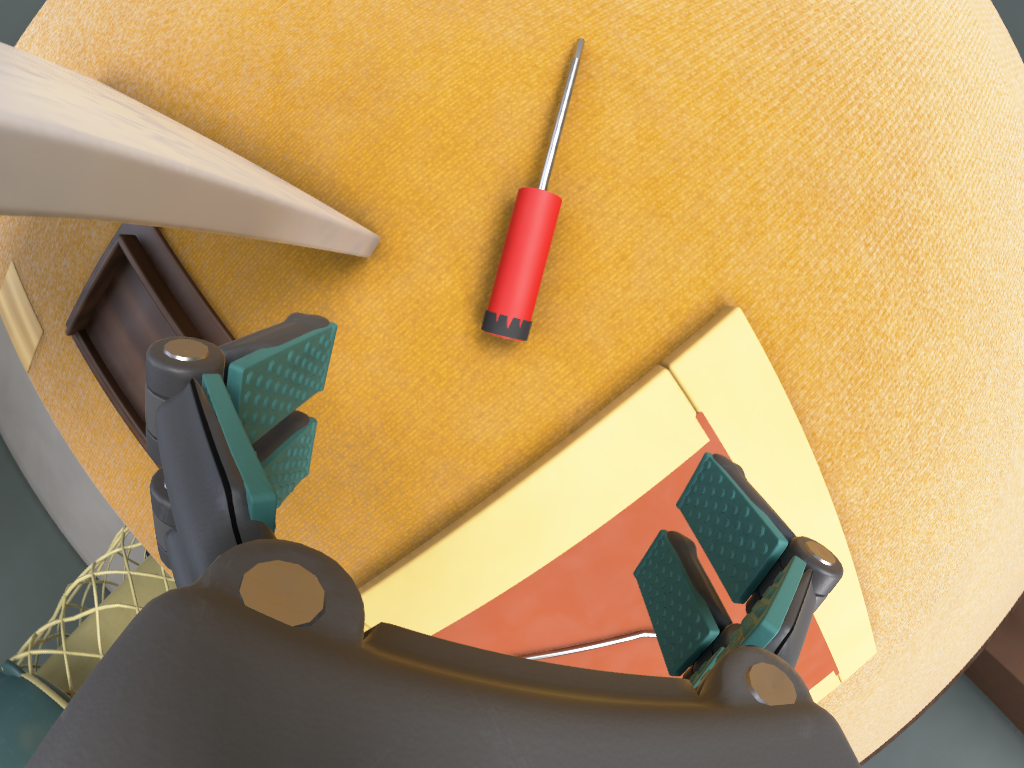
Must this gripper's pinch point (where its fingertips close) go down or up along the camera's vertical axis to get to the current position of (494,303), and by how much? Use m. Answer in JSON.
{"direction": "up", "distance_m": 0.083}

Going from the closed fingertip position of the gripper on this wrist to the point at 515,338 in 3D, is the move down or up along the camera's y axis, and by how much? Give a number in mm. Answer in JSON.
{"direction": "up", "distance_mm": 57}

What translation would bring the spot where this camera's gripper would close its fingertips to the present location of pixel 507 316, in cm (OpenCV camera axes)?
(0.0, -7.2, 18.7)

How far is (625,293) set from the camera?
0.35m

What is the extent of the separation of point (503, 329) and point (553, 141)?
15.1cm

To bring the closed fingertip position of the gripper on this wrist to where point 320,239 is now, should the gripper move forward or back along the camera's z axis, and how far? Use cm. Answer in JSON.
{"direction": "forward", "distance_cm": 8.9}

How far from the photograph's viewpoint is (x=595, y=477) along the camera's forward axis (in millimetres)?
361

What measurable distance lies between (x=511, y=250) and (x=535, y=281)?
2.8 centimetres

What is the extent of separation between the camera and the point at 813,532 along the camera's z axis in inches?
15.64

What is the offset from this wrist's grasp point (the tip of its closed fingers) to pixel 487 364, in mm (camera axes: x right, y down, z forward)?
(-17, -40, 230)

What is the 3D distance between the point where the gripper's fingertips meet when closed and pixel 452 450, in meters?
0.25

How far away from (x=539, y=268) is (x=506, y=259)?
2.5cm

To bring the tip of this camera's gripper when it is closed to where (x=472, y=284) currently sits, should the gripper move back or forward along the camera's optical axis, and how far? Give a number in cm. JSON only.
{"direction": "forward", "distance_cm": 21.5}

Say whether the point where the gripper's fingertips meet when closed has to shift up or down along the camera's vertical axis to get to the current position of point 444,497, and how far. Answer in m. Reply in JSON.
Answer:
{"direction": "down", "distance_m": 0.077}

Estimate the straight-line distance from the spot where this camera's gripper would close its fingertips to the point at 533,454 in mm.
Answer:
254

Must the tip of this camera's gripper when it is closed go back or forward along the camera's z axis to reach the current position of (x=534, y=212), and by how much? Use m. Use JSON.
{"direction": "forward", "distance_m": 0.171}

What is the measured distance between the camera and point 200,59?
27.1 cm

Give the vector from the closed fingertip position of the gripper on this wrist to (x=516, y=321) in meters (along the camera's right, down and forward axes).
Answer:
(0.006, -0.069, 0.188)

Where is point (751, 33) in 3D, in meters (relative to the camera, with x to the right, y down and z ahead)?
(0.237, -0.346, 0.295)

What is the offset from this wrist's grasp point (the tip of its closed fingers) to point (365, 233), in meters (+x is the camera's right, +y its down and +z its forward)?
(-0.099, -0.129, 0.157)
